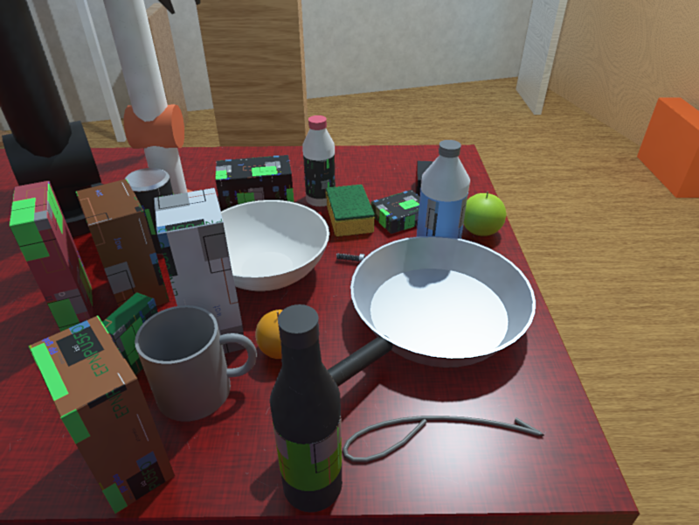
The range from the camera to the bottle at pixel (318, 161) is 88.6 cm.
Along the camera's viewing axis, the box at pixel (123, 241) is 65.8 cm out.
The estimated distance from the box at pixel (123, 241) to the bottle at pixel (318, 161) is 35.5 cm.
Point (72, 225) has a depth from the camera of 85.3 cm.
The real-world distance between point (197, 251) and point (150, 310) is approximately 12.4 cm.
The range from the camera to point (197, 251) is 56.5 cm.
In camera coordinates, point (479, 342) has a depth of 67.6 cm.
